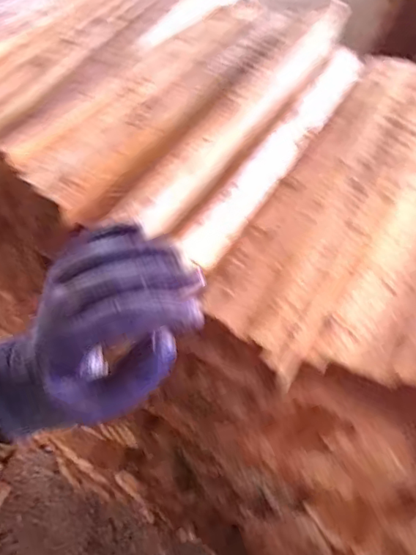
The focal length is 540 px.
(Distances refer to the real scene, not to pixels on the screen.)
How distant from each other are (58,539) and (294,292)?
1170 mm

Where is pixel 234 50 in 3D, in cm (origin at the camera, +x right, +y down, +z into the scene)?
(3.0, -26.9, 64.4)

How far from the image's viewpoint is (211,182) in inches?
20.77

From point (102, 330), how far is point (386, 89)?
1.779ft

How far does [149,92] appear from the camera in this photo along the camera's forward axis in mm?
569

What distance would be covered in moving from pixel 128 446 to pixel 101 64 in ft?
2.163

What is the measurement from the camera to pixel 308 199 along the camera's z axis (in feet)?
1.852

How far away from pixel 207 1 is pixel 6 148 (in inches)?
16.10

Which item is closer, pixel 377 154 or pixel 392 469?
pixel 392 469

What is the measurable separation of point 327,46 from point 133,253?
51.5 cm

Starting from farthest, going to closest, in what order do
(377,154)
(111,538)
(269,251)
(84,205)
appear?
1. (111,538)
2. (377,154)
3. (269,251)
4. (84,205)

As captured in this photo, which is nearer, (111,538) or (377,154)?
(377,154)

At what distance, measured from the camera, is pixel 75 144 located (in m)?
0.498

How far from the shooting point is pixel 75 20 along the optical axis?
64.6cm

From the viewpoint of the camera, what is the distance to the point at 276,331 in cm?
45.3

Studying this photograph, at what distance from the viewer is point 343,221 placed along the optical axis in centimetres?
54.6

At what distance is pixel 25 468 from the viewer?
4.682ft

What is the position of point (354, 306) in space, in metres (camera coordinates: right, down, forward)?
(0.130, 0.026, 0.493)

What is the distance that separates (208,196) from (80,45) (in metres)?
0.267

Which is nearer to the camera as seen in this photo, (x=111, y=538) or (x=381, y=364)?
(x=381, y=364)

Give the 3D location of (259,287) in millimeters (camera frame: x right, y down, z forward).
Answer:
(45, 8, 489)

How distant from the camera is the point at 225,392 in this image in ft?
1.958

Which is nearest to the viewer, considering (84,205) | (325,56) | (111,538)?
(84,205)
